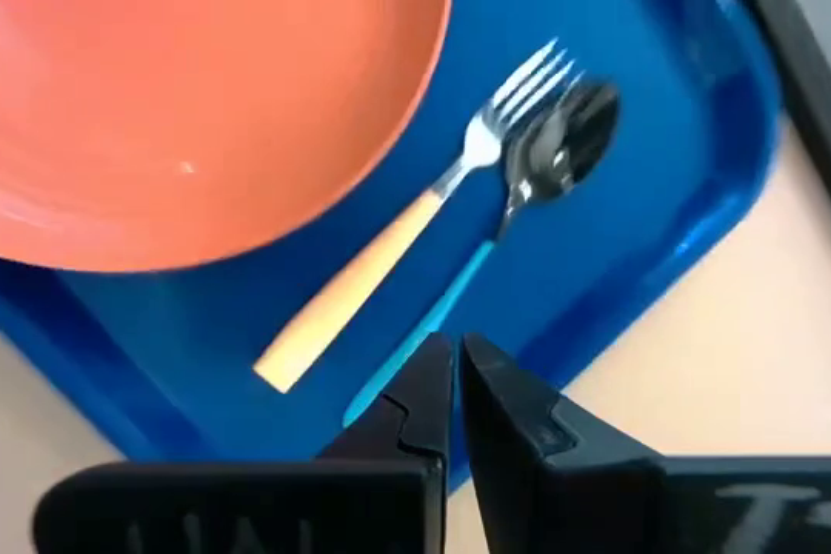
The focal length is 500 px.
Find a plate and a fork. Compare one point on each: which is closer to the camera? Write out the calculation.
Plate: at (154, 130), depth ≈ 20.8 cm
Fork: at (316, 325), depth ≈ 23.3 cm
Depths: 20.8 < 23.3
Answer: plate
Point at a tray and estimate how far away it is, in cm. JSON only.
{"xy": [140, 340], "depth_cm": 22.7}
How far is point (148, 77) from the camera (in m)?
0.208
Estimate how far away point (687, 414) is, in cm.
31.5
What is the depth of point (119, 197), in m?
0.197
